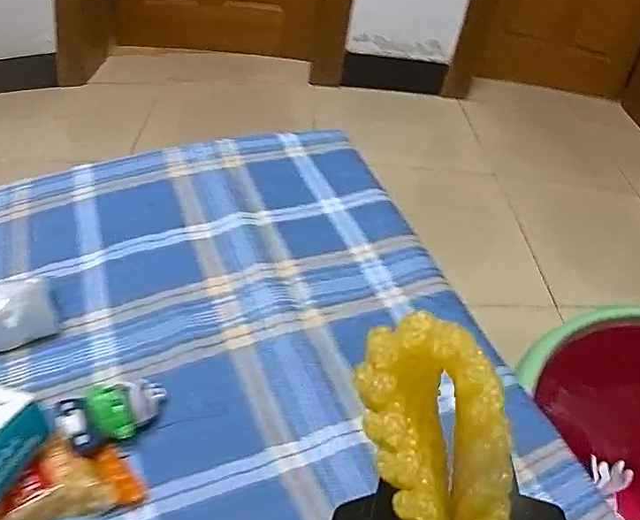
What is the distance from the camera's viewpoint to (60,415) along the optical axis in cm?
22.0

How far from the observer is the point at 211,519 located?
0.634 ft

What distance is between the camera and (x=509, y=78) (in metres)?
1.987

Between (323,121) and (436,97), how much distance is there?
0.459 metres

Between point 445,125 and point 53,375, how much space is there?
1.566 m

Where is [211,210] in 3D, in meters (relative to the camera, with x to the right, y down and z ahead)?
(-0.068, -0.031, 0.334)

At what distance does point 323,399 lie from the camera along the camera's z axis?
23.8 cm

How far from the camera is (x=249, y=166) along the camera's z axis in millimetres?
373

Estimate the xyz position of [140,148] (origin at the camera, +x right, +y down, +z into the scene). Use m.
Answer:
(-0.500, -0.305, 1.412)

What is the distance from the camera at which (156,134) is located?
4.820 feet

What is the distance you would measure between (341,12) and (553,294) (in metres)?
1.084

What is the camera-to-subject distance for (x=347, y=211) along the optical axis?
342 mm

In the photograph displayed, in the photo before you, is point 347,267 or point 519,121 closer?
point 347,267

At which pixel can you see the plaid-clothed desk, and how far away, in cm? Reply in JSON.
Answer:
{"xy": [215, 263], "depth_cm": 29.9}

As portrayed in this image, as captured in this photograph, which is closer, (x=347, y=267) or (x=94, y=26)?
(x=347, y=267)

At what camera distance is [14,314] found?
23.6 cm

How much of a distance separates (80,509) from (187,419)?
0.209 feet

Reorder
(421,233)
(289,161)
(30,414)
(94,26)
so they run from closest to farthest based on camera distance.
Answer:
(30,414) → (289,161) → (421,233) → (94,26)
